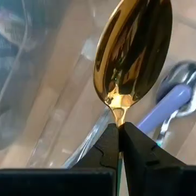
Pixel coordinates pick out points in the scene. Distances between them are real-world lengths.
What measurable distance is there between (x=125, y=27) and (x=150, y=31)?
15 mm

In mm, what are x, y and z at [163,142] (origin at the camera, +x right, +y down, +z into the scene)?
(71, 49, 189)

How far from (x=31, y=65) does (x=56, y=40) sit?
0.040 meters

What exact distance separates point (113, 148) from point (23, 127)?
0.578ft

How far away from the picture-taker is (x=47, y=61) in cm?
20.4

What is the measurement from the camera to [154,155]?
65mm

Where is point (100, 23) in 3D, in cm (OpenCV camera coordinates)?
(0.3, -8.2, 19.5)

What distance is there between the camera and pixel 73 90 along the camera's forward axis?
20.3 cm

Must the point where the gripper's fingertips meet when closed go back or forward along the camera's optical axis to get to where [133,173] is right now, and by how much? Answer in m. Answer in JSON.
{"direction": "back", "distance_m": 0.038}

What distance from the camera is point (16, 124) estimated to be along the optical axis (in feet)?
0.692

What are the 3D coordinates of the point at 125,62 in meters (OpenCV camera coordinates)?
(0.015, -0.019, 0.096)

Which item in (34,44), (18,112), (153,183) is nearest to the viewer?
(153,183)

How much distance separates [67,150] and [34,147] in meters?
0.044

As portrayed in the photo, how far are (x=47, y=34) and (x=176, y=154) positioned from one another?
19.3cm

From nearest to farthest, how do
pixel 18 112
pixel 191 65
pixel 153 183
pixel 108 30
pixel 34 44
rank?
pixel 153 183, pixel 108 30, pixel 191 65, pixel 34 44, pixel 18 112

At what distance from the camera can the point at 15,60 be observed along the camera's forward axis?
0.173 metres

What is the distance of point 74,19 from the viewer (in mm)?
200

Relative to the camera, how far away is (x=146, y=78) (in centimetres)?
10.2

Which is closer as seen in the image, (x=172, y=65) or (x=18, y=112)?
(x=172, y=65)

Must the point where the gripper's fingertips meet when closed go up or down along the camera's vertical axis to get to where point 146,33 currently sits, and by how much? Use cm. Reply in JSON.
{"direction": "up", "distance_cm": 5.4}

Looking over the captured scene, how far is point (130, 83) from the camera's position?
0.100m

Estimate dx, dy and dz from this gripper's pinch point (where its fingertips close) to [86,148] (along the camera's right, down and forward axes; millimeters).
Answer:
(-26, 38, 95)

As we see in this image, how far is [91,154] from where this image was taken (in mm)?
67

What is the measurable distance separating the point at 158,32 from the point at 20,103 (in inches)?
6.69

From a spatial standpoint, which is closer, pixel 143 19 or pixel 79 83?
pixel 143 19

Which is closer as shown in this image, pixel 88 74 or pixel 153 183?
pixel 153 183

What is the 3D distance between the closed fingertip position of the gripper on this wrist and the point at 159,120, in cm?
8.2
